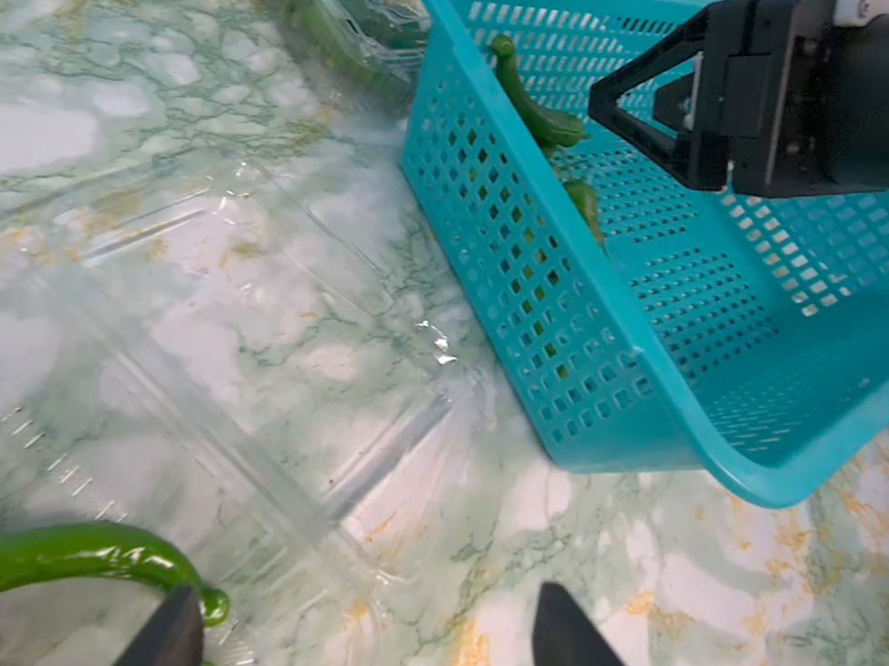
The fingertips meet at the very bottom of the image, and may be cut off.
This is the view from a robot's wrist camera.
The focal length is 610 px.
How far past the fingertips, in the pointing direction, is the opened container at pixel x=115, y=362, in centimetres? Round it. I'd say 14 cm.
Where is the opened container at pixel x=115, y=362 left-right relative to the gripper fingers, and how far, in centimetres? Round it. Roughly 9 cm left for the opened container at pixel x=115, y=362.
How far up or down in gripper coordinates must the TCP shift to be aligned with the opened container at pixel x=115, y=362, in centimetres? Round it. For the arm to point straight at the opened container at pixel x=115, y=362, its up/down shift in gripper coordinates is 5 cm down.
